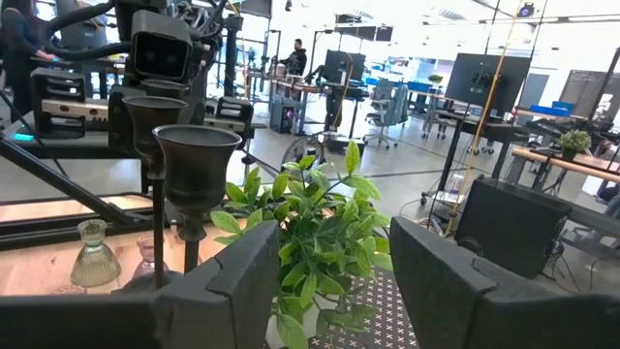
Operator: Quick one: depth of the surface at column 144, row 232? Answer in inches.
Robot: I'd estimate 24.9 inches.
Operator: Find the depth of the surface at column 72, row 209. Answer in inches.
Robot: Around 26.0 inches.
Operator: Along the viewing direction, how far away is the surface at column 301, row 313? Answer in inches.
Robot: Around 8.4 inches.
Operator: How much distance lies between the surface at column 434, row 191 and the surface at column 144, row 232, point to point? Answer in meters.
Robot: Around 3.210 meters.
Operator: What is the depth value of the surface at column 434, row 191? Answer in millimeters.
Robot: Maybe 3359 millimeters.
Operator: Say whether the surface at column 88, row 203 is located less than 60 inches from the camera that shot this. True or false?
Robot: True
